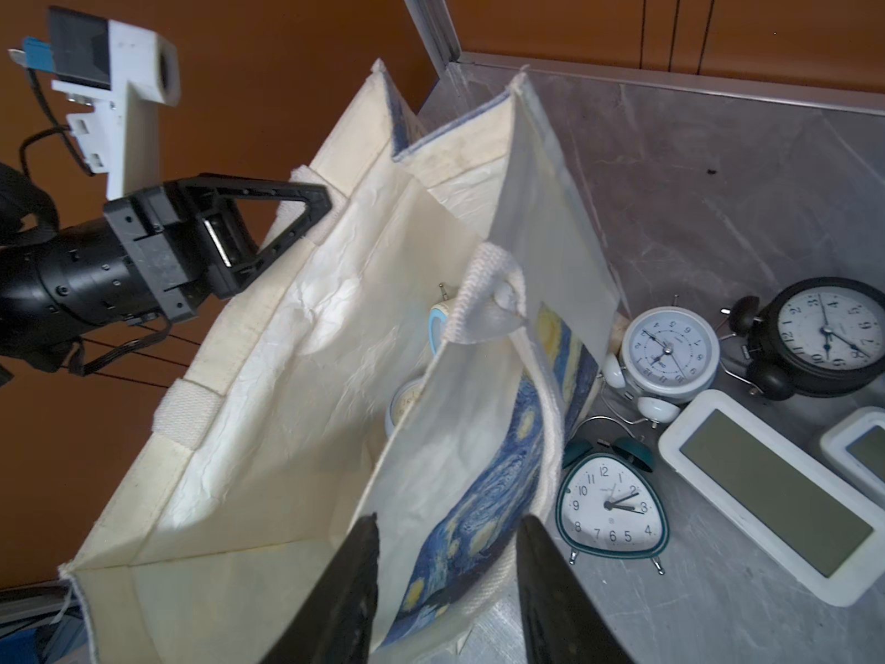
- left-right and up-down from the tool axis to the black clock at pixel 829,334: right by 12.1 inches, down by 2.1 inches
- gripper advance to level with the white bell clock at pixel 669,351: 9.0 inches
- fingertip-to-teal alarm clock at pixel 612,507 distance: 10.8 inches
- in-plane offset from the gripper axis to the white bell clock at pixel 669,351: right by 7.7 inches, down by 3.2 inches
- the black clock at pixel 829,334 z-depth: 11.8 inches
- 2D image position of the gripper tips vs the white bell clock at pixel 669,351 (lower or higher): lower
